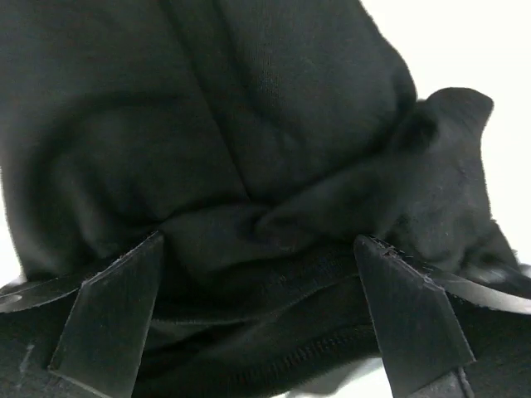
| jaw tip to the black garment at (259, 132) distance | 5.2 centimetres |
